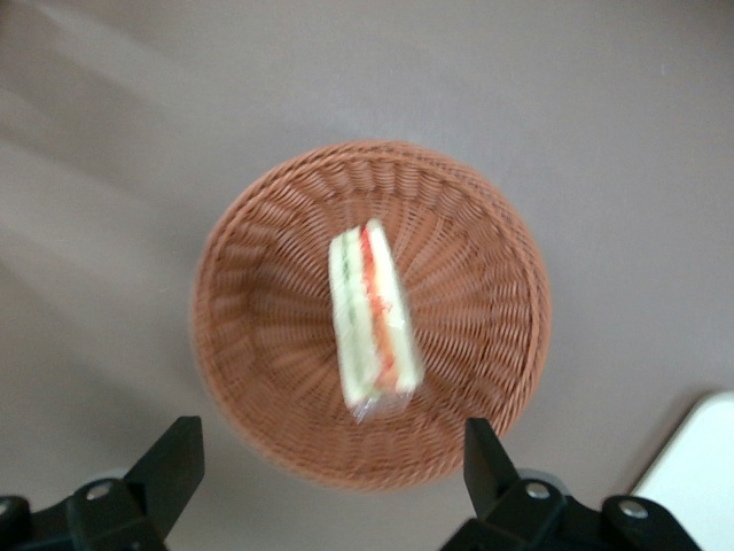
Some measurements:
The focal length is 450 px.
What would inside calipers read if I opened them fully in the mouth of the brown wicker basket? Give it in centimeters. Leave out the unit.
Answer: 27.6
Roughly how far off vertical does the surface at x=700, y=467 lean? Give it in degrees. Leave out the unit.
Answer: 89
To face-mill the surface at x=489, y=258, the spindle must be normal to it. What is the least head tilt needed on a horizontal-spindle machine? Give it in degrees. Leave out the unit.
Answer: 27
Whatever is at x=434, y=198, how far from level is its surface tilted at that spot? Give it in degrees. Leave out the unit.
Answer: 62
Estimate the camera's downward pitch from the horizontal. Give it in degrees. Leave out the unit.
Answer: 82
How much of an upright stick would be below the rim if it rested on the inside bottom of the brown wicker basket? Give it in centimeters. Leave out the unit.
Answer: 4.5
